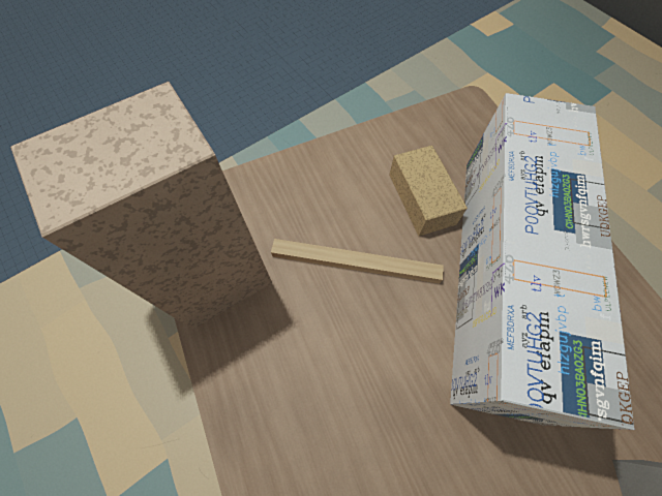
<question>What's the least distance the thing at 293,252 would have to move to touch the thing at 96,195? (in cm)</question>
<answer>1.2 cm</answer>
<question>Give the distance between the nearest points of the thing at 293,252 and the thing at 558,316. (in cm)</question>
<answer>1.6 cm</answer>
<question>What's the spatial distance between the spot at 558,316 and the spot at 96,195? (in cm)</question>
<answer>24.5 cm</answer>
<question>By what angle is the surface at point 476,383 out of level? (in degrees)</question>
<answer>90 deg</answer>
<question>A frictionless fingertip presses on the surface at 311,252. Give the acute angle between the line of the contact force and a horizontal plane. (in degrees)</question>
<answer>89 deg</answer>
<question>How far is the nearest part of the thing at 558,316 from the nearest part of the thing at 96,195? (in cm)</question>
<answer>15.9 cm</answer>
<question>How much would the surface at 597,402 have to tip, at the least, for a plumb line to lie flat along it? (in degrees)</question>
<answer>90 deg</answer>
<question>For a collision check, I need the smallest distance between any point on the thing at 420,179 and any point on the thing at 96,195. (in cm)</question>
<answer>13.9 cm</answer>
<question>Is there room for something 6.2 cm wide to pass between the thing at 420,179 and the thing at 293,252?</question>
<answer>no</answer>
